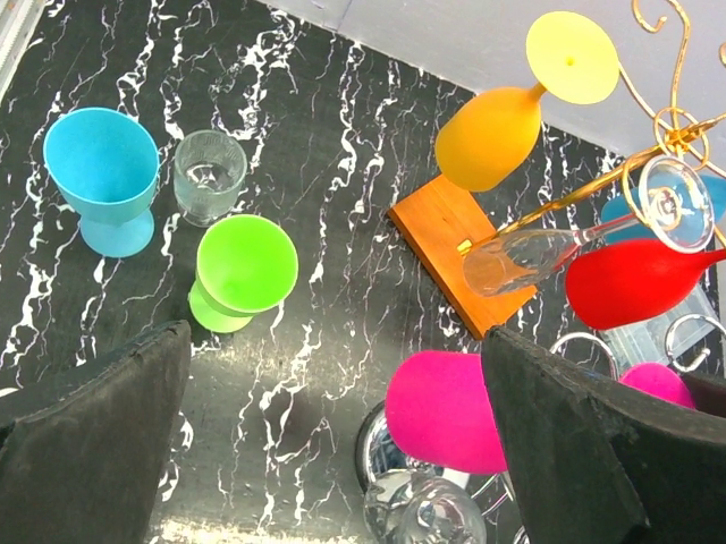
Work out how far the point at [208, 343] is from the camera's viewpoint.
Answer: 0.530 m.
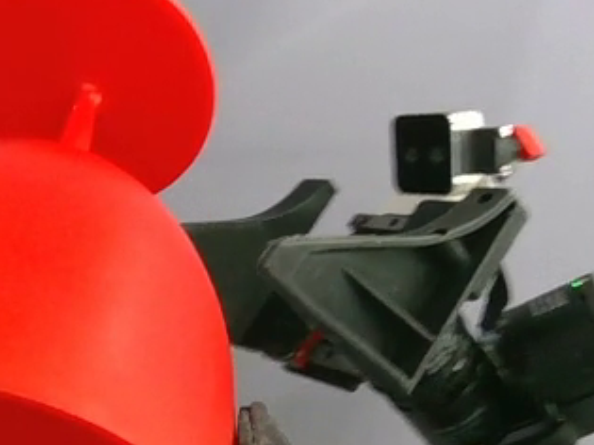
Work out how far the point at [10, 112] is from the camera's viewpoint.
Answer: 0.175 m.
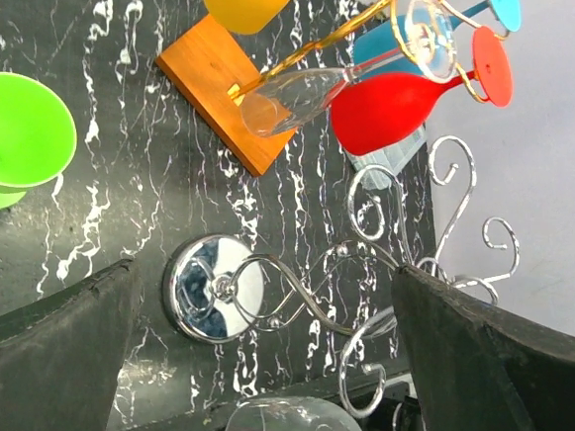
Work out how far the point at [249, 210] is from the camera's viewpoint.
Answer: 0.628 m.
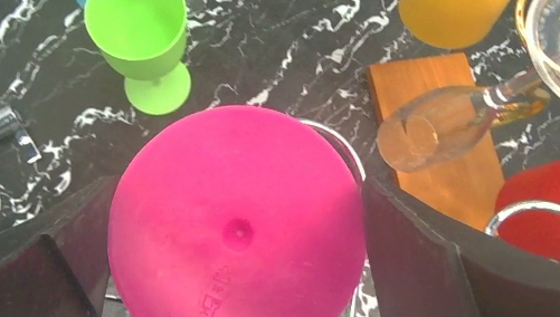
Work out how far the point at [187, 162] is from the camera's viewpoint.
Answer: 0.141 m.
